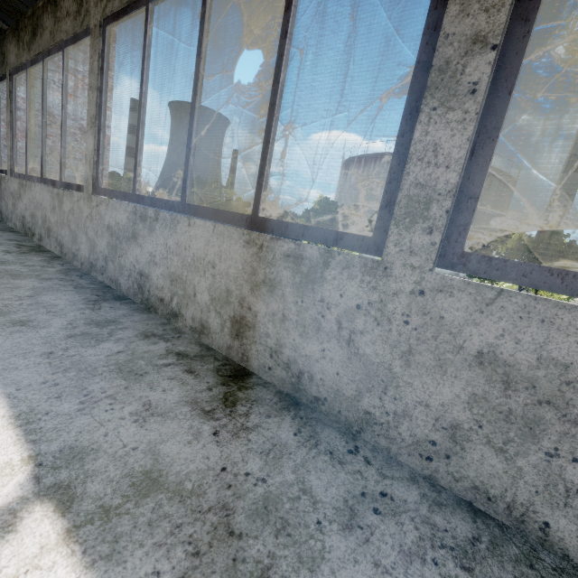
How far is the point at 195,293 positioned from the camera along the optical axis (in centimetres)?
199

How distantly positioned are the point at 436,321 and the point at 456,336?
3.4 inches

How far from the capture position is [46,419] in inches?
42.7

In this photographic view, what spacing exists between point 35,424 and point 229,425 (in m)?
0.70

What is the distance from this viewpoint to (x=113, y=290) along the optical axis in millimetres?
2664

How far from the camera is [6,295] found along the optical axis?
210 cm

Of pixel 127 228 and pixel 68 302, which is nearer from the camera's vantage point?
pixel 68 302

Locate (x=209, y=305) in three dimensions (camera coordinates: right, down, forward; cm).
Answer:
(-52, 11, 191)

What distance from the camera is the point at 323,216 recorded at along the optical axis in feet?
82.2

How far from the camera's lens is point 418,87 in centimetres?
113

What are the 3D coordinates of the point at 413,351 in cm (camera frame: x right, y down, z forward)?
(50, 25, 117)

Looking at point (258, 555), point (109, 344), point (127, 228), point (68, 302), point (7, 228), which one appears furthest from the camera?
point (7, 228)

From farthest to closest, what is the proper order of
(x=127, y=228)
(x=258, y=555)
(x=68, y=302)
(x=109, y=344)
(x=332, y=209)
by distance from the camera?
(x=332, y=209) → (x=127, y=228) → (x=68, y=302) → (x=109, y=344) → (x=258, y=555)

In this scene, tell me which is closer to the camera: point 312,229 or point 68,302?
point 312,229

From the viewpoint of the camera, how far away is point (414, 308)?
116 centimetres

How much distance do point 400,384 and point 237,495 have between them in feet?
2.43

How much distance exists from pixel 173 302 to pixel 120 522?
4.97 feet

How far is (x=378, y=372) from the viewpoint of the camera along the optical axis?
126 cm

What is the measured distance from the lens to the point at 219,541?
794 mm

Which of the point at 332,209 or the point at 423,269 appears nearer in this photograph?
the point at 423,269

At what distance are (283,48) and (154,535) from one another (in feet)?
6.74

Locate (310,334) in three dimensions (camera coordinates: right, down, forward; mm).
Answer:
(107, 230, 1459)

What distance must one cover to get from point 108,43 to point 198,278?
246 cm
